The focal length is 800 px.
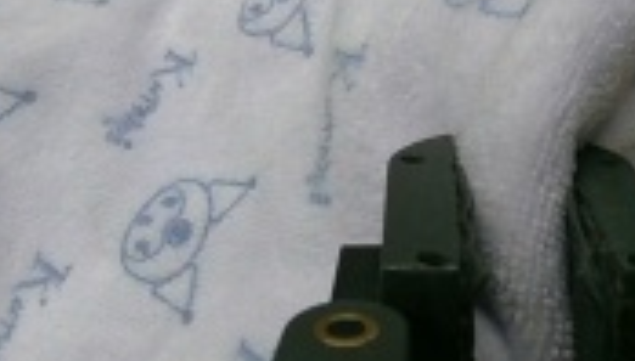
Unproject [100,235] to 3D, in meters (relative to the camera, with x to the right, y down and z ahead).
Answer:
(-0.035, 0.009, 0.139)

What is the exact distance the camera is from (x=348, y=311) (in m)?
0.074

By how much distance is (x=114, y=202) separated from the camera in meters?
0.143

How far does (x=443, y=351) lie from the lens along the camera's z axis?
0.075 m

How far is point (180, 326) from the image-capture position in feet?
0.383

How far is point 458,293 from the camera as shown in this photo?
0.074 m

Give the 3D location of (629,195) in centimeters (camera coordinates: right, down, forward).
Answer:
(3.5, 0.2, 8.5)

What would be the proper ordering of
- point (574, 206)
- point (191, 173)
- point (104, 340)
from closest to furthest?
point (574, 206) → point (104, 340) → point (191, 173)

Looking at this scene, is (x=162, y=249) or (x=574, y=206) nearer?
(x=574, y=206)

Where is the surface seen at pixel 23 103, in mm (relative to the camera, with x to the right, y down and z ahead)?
(-57, -15, 165)

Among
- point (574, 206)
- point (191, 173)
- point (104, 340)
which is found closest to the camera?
point (574, 206)

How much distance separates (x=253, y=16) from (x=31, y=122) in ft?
0.154

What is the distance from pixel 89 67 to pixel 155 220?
1.89 inches

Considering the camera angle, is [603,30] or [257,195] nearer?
[603,30]

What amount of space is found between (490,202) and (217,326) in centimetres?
4.4

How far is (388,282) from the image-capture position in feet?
0.246

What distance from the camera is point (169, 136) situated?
5.90 inches

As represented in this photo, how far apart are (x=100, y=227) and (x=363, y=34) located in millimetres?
55

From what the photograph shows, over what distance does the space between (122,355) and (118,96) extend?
2.45 inches

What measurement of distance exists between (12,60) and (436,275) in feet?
0.417

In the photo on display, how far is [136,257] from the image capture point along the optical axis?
13.2 cm

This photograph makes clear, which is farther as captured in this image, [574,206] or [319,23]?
[319,23]

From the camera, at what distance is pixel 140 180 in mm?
145
